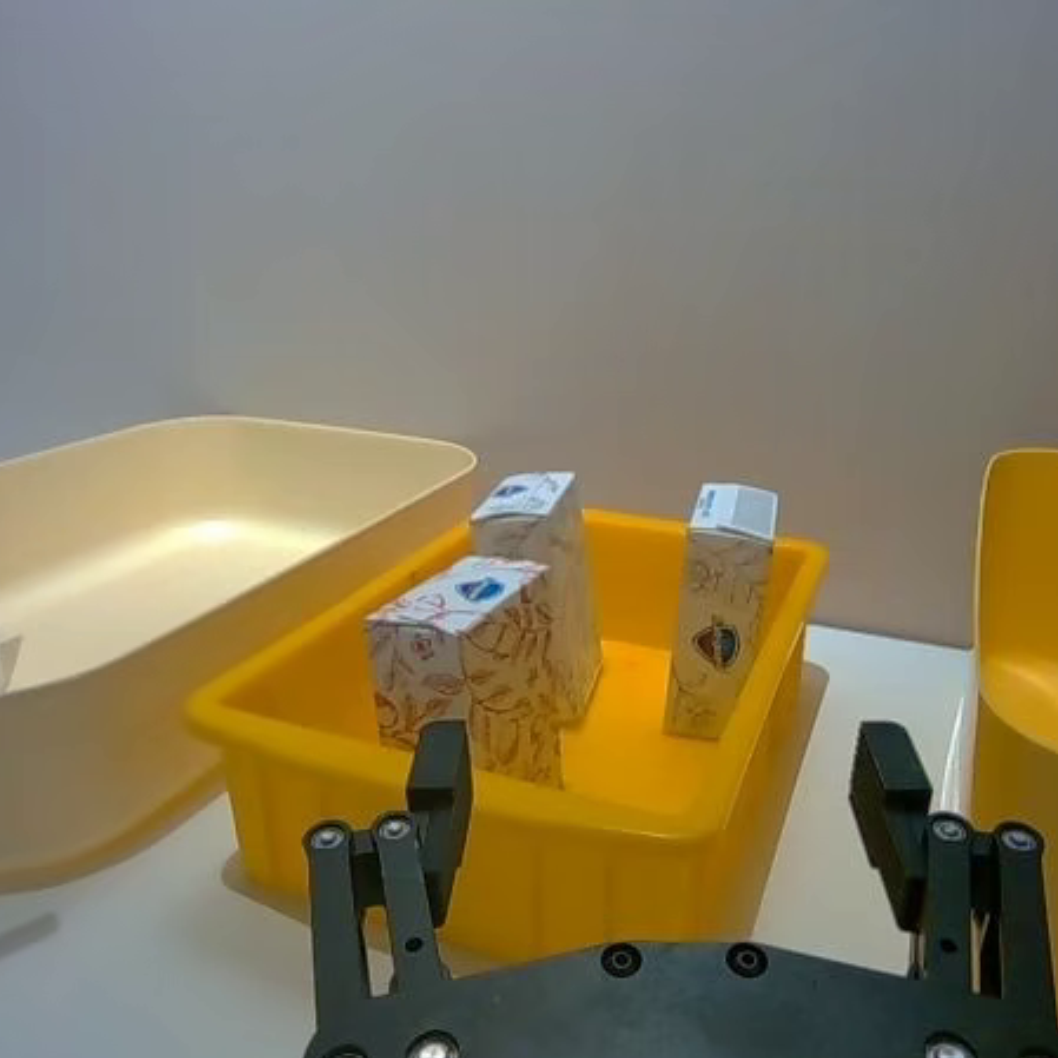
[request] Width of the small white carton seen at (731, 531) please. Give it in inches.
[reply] 1.3
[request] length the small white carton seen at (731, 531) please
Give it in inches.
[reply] 4.3
